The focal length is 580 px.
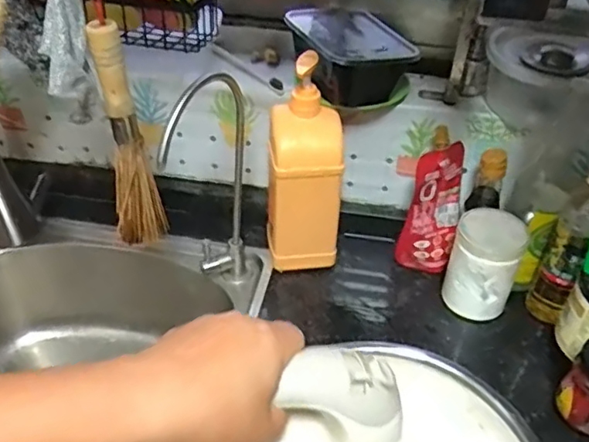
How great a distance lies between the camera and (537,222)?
71.2 cm

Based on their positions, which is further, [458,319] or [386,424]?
[458,319]

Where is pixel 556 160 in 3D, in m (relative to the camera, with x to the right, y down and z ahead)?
(0.313, -0.072, 0.698)

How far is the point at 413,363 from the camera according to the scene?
0.574 m

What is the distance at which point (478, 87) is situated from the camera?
2.496 ft

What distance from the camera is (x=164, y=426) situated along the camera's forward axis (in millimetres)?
277

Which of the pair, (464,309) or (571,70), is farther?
(464,309)

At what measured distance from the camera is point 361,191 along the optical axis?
0.835 meters

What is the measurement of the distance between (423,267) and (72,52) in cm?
51.4

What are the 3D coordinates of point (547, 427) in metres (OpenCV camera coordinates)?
(0.276, 0.225, 0.637)

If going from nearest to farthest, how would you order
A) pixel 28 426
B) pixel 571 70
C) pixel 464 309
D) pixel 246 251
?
pixel 28 426 → pixel 571 70 → pixel 464 309 → pixel 246 251

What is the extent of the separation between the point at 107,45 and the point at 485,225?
49.0 centimetres

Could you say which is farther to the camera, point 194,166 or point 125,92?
point 194,166

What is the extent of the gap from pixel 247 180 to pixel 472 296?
350 mm

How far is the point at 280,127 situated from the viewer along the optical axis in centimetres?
70.8

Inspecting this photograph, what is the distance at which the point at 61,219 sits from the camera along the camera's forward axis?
2.818 ft

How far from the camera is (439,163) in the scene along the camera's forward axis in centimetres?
73.4

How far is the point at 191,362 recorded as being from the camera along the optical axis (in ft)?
0.987

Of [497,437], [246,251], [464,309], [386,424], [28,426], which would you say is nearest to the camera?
[28,426]

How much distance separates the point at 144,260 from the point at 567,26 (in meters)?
0.636

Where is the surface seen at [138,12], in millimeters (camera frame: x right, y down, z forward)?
(-175, -235, 658)

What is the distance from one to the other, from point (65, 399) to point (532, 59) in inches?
24.57

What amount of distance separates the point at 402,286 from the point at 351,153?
19.6 centimetres
